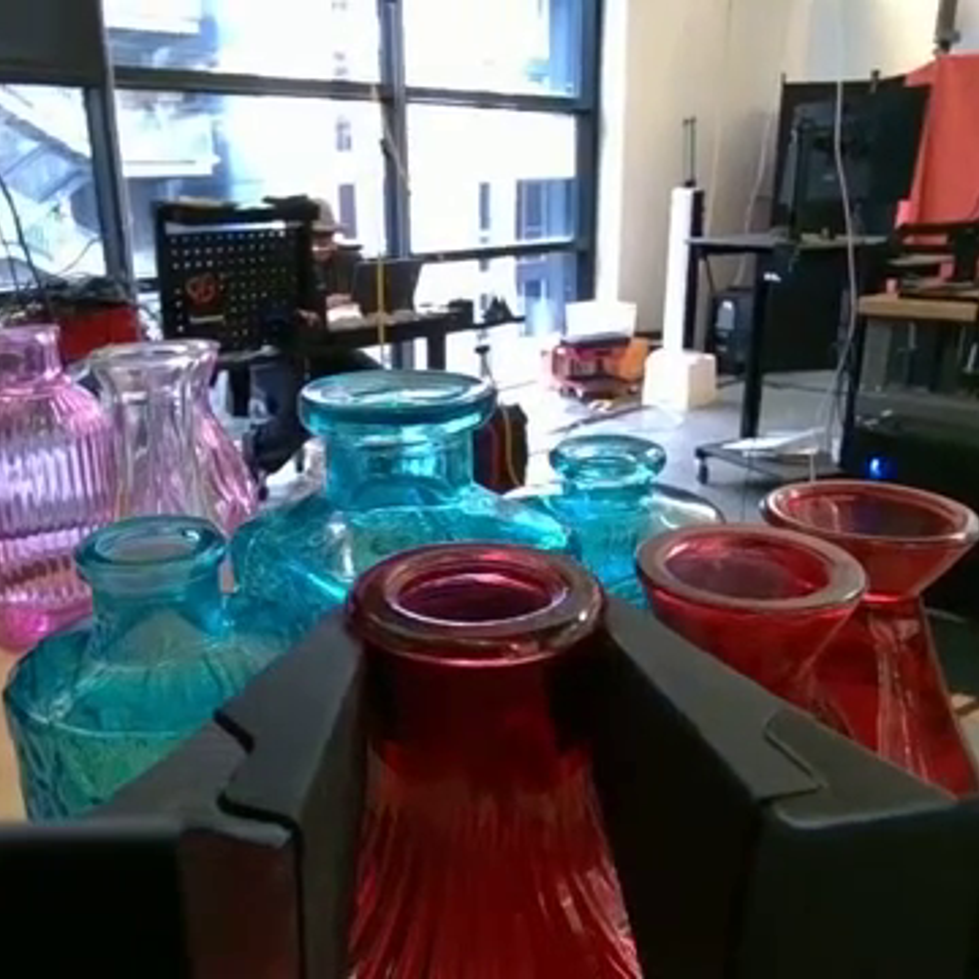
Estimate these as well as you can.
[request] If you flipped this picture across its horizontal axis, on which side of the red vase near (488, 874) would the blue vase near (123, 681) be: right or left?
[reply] Left.
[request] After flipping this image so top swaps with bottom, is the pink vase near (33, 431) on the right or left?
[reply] Left.
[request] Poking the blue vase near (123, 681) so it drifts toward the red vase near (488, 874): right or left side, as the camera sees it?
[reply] Left.
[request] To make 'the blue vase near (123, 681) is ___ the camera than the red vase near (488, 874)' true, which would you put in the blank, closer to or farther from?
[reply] Farther from.
